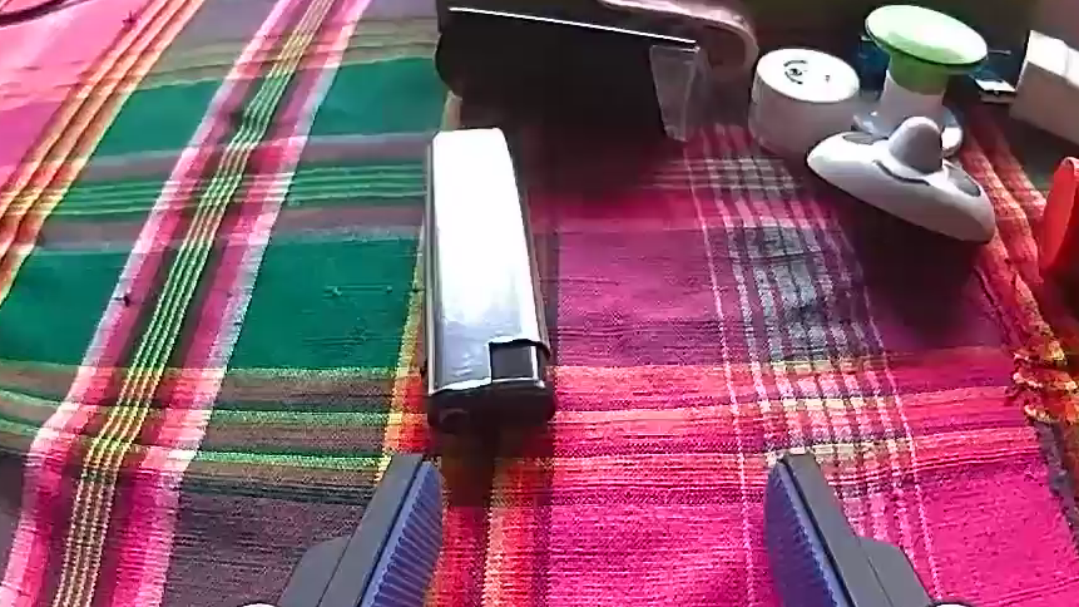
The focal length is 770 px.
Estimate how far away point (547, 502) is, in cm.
12.5
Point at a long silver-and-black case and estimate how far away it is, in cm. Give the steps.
Pixel: (484, 275)
Edges: (423, 281), (534, 273)
Span in pixels = √((534 − 423)² + (281 − 273)²) = 111 px
Actual span ≈ 2.2 cm
Depth = focal length × actual span / span in pixels = 770 × 2.2 / 111 = 15.3 cm
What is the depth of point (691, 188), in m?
0.181
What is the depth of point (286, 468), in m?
0.128
